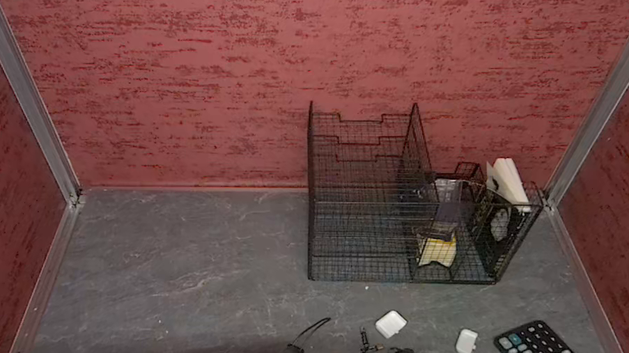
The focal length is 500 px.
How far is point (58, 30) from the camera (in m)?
0.959
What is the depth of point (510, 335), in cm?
98.1
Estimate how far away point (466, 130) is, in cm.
114.0
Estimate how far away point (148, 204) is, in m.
1.213
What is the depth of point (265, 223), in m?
1.181
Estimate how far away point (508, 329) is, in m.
0.997
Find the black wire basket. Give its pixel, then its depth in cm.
(378, 211), 120.5 cm
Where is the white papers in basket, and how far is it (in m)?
(502, 175), 0.993 m
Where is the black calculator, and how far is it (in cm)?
(537, 352), 94.4 cm
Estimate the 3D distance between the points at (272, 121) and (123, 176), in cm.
40.9
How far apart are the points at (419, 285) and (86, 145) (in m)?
0.820
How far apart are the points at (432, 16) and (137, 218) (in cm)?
76.2
